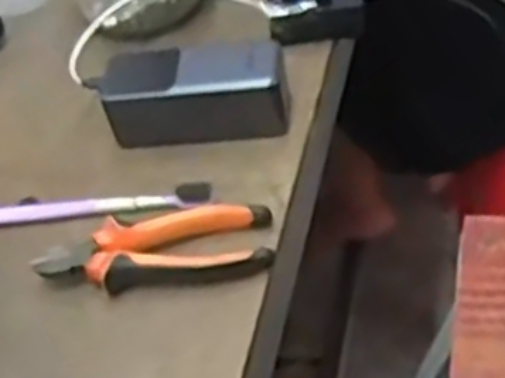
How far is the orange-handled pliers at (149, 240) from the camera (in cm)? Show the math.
Opposite edges: (37, 274), (273, 216)
Actual span parallel to the image plane: about 15.6 cm
Span in the image = sqrt((273 - 37)^2 + (274 - 216)^2) = 243 px
Focal length: about 870 px
Distance = focal length * actual span / span in the image = 870 * 15.6 / 243 = 55.9 cm
